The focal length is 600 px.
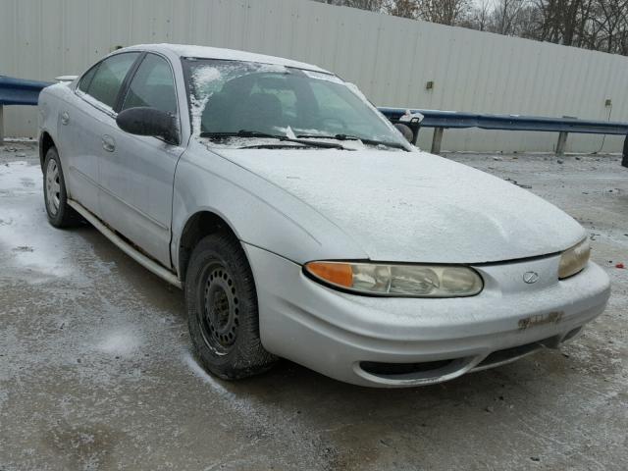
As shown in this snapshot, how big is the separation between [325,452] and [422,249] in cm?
89

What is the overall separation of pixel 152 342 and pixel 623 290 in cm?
348

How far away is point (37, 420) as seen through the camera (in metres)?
2.42

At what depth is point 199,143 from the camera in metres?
3.10

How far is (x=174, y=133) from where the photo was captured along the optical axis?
3203 millimetres

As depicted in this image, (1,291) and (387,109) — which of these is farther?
(387,109)

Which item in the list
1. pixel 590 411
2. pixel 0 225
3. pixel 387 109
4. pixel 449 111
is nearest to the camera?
pixel 590 411

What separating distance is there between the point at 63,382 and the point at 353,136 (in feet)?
6.87

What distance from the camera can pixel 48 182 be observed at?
4.96m

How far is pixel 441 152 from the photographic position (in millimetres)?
12219

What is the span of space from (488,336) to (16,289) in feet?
9.34

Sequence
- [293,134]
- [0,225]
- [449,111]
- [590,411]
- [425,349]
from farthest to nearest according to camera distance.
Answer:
[449,111] → [0,225] → [293,134] → [590,411] → [425,349]

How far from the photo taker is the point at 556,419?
2.74m

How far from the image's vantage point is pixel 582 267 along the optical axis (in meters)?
2.84

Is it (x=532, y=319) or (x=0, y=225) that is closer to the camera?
(x=532, y=319)

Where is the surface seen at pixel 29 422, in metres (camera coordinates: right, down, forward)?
(-1.14, 0.75, 2.41)

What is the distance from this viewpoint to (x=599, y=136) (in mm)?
15141

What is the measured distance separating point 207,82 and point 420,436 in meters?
2.22

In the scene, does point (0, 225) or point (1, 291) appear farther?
point (0, 225)

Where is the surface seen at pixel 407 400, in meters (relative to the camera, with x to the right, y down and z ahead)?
(0.44, 0.77, 2.79)

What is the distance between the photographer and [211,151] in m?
3.00

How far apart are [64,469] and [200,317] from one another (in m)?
0.94

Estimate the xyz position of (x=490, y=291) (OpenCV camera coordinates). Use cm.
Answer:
(69, 22, 236)
